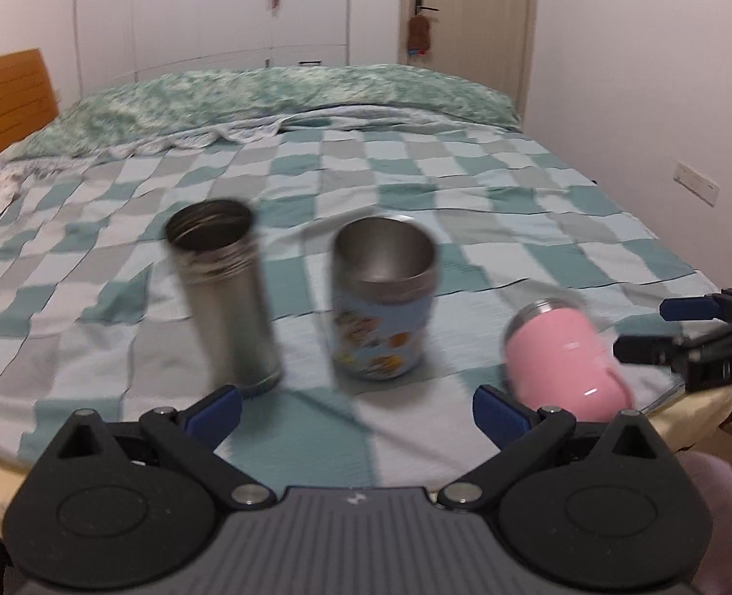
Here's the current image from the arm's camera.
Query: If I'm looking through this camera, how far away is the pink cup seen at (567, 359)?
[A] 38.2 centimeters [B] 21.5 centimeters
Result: [B]
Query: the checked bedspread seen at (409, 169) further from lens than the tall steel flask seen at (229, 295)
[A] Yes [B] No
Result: [A]
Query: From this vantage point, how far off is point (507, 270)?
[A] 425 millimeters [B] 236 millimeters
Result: [A]
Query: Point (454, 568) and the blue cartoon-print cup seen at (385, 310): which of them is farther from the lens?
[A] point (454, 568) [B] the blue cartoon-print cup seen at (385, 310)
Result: [B]
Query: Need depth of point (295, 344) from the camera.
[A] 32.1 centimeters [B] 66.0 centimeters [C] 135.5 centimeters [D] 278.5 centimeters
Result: [A]
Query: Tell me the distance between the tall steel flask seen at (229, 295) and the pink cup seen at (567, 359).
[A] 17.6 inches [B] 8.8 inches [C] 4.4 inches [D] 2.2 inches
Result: [B]
